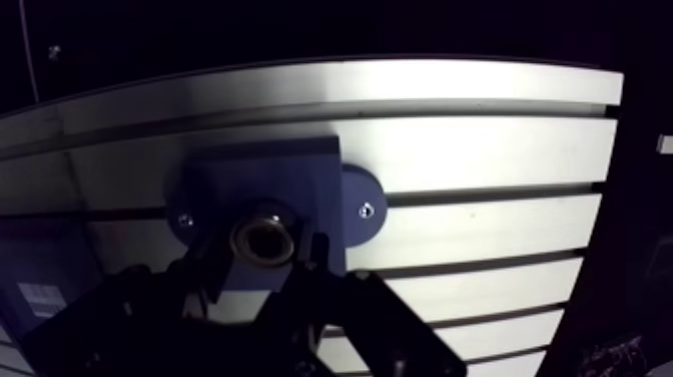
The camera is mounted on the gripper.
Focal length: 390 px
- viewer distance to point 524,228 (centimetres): 21.3
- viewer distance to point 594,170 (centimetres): 19.5
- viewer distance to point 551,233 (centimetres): 21.5
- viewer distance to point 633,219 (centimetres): 125.4
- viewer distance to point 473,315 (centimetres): 24.6
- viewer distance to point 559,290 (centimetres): 23.9
